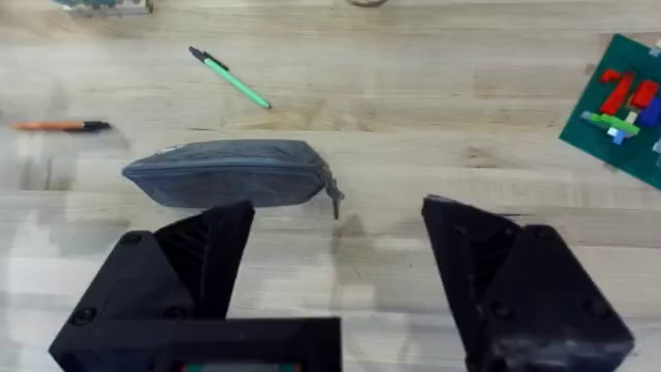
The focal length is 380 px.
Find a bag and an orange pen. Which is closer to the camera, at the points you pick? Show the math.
Bag: pixel (202, 175), depth ~ 40.9 cm
Orange pen: pixel (31, 125), depth ~ 53.6 cm
Compare the depths: 40.9 < 53.6
Closer: bag
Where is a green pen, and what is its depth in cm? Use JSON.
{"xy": [202, 56], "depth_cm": 52.5}
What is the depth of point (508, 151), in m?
0.474
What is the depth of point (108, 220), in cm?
50.6
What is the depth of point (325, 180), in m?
0.470
